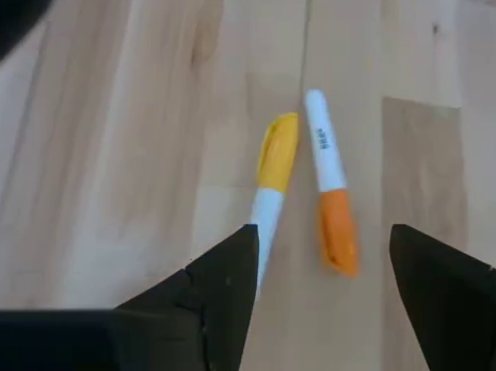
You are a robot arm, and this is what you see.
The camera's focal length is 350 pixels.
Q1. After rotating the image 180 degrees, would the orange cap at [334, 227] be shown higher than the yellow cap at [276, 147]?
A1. yes

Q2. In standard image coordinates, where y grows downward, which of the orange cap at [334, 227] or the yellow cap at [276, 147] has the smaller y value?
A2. the yellow cap

